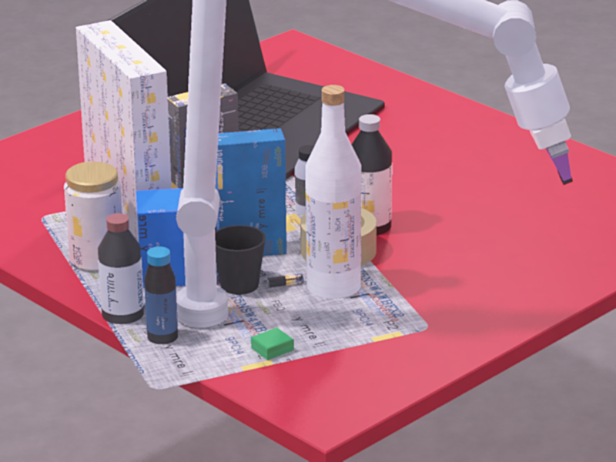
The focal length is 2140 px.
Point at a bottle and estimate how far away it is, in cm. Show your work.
Location: (160, 297)
Edges: (158, 246), (162, 343)
Span in the image = sqrt((162 - 158)^2 + (343 - 246)^2) = 97 px
Physical span: about 13.5 cm
Depth = focal length * physical span / span in the image = 2140 * 13.5 / 97 = 297.8 cm
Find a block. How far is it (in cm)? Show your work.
Location: (272, 343)
Edges: (254, 350), (290, 337)
Span in the image = sqrt((290 - 254)^2 + (350 - 337)^2) = 38 px
Physical span: about 5.0 cm
Depth = focal length * physical span / span in the image = 2140 * 5.0 / 38 = 281.6 cm
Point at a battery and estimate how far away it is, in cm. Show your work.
Location: (285, 280)
Edges: (267, 282), (304, 278)
Span in the image = sqrt((304 - 267)^2 + (282 - 278)^2) = 37 px
Physical span: about 5.2 cm
Depth = focal length * physical span / span in the image = 2140 * 5.2 / 37 = 300.8 cm
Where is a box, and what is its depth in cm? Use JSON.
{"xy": [253, 184], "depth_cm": 303.2}
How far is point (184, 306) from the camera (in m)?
2.900
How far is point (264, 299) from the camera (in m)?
2.980
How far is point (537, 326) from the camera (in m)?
2.907
